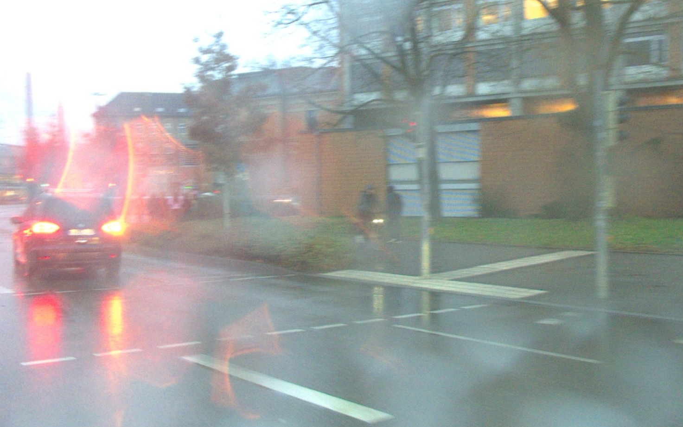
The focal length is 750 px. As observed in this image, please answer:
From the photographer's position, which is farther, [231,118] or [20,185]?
[20,185]

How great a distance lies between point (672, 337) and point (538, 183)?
28137mm

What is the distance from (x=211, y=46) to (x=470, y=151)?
1976 centimetres

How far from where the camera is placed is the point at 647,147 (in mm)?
32851

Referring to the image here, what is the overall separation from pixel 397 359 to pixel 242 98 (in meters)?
15.1

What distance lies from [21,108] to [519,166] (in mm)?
23861

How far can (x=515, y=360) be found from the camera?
751 cm

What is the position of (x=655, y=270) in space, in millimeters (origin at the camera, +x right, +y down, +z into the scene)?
(6087, 1068, 14214)

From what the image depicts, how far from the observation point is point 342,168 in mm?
43490

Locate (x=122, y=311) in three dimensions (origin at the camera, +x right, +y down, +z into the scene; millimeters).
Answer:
(-4479, 1922, 15675)

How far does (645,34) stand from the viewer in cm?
2058

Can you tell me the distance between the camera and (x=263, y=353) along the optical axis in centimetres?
800

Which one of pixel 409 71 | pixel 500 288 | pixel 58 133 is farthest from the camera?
pixel 58 133

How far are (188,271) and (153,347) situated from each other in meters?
14.1

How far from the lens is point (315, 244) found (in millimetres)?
17643

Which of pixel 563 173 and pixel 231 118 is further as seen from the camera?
pixel 563 173

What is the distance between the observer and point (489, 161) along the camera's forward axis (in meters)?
37.7

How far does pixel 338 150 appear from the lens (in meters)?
43.6

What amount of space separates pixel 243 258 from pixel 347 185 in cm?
2381

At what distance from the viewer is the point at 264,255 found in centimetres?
1885

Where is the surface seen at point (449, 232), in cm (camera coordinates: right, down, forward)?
(362, 60, 2488)

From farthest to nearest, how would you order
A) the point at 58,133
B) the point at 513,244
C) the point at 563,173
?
1. the point at 58,133
2. the point at 563,173
3. the point at 513,244

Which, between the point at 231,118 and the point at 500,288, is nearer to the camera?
the point at 500,288
